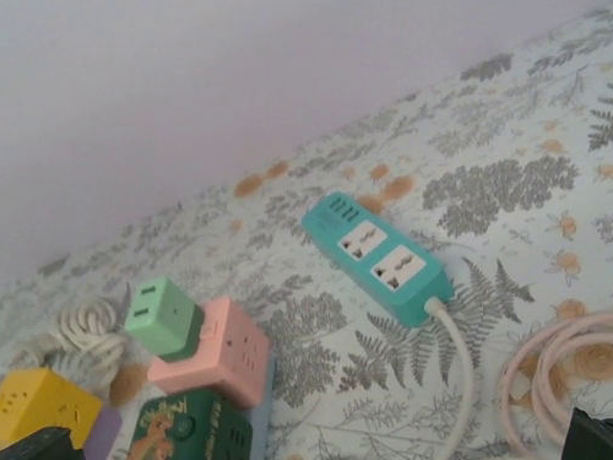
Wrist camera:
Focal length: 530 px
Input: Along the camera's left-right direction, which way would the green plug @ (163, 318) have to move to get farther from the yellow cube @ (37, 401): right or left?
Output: right
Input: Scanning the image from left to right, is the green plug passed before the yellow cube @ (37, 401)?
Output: no
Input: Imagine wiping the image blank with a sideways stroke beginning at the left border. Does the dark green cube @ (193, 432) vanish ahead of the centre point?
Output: yes
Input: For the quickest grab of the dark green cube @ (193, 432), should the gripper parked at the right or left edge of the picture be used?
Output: left
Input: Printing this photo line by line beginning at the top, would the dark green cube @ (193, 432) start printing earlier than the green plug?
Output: no
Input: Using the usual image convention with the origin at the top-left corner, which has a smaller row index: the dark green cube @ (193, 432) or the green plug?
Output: the green plug
